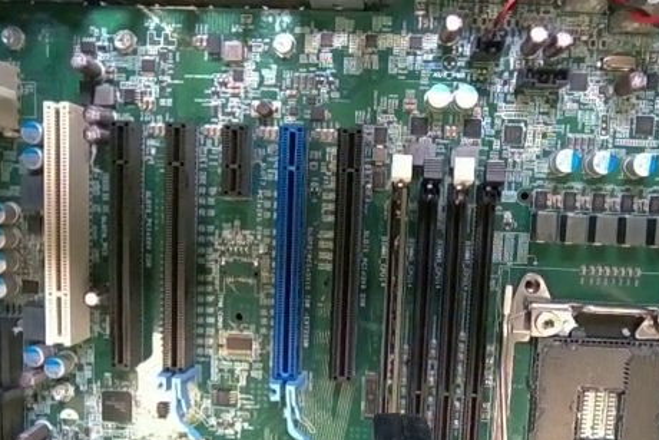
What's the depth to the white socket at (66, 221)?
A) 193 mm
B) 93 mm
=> A
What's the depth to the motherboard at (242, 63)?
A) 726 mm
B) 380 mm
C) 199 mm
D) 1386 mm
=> C
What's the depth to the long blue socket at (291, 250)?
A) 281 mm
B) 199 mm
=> B
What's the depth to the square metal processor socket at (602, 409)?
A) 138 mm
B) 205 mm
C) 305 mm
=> B
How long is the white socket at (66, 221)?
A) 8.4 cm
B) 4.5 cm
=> A
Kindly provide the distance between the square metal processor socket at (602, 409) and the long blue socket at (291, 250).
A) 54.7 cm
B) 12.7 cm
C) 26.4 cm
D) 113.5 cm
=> B
